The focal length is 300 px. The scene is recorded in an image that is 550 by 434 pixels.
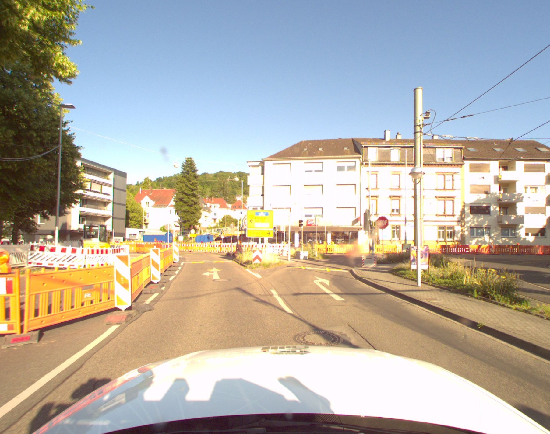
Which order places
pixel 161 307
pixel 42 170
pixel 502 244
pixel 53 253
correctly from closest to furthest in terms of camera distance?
1. pixel 161 307
2. pixel 53 253
3. pixel 42 170
4. pixel 502 244

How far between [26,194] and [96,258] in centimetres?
458

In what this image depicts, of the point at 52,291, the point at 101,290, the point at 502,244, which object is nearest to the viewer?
the point at 52,291

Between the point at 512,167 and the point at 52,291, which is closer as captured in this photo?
the point at 52,291

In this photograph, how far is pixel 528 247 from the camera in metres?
30.6

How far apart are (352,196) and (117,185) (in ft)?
144

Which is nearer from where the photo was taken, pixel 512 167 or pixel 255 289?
pixel 255 289

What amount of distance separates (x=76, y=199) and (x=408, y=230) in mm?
35029

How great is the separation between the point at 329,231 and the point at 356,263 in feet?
60.1

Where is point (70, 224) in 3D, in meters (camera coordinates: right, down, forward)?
(-31.58, 1.23, 46.46)

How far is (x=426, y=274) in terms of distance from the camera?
36.2 ft

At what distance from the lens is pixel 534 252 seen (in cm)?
3053

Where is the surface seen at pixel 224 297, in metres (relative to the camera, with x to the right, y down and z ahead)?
(-1.39, 2.21, 8.06)

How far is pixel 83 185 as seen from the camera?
22.3 m

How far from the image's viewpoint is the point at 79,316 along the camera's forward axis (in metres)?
5.48

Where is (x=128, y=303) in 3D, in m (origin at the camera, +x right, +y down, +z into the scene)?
(-3.00, 1.78, 6.06)

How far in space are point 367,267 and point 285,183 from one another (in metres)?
25.0

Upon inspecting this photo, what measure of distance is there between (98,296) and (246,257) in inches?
529

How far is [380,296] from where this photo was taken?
8116mm

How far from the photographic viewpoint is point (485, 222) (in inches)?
1463

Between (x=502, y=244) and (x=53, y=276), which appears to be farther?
(x=502, y=244)

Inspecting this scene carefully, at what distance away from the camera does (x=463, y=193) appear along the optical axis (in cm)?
3758

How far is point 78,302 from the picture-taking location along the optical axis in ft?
17.9
